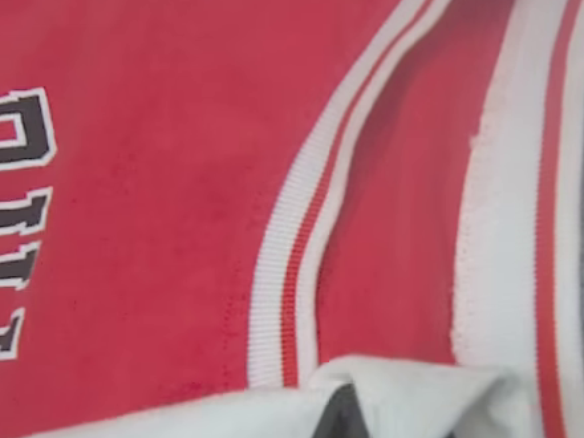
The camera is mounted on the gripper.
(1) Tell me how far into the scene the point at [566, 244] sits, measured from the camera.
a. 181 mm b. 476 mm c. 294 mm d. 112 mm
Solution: d
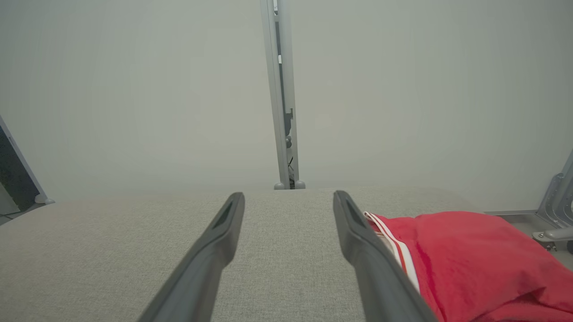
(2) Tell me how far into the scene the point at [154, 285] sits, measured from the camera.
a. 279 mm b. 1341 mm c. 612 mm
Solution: a
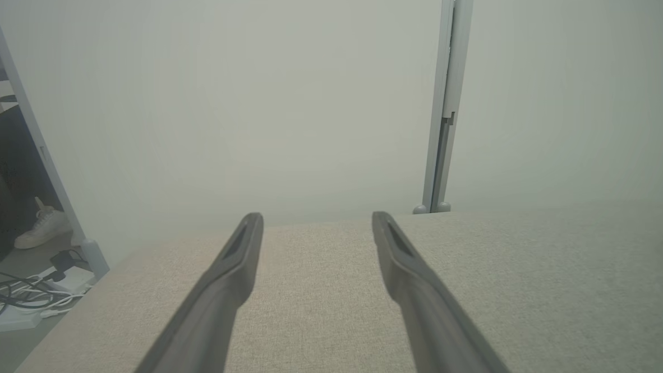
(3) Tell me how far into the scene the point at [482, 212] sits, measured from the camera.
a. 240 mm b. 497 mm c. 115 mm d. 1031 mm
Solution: b
